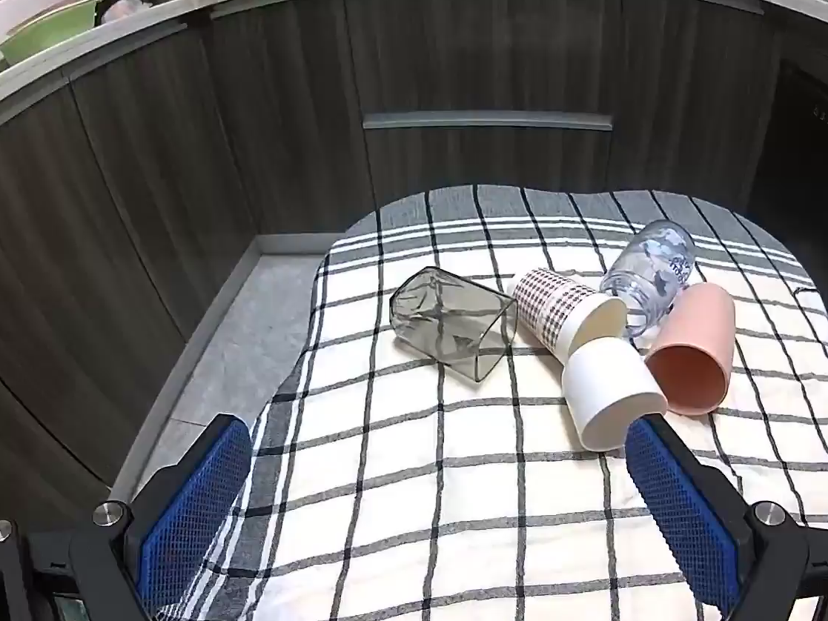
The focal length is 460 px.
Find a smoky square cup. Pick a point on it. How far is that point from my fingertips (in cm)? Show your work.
Where the fingertips would meet: pixel (438, 406), depth ≈ 13.1 cm
Smoky square cup: pixel (451, 322), depth ≈ 41.8 cm
Ahead = object depth - fingertip depth = 41.8 - 13.1 = 28.7 cm
Right of the fingertips ≈ 1.1 cm
Down from the fingertips ≈ -0.3 cm
Distance = sqrt(ahead^2 + right^2 + down^2) = sqrt(28.7^2 + 1.1^2 + (-0.3)^2) = 28.7 cm
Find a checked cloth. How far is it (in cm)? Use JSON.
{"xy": [443, 527], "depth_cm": 27.5}
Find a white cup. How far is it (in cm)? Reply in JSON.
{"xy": [609, 393], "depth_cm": 28.2}
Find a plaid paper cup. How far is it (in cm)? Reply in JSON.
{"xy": [565, 310], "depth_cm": 34.3}
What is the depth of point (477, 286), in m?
0.452
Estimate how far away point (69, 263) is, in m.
0.592
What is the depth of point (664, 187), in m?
1.024
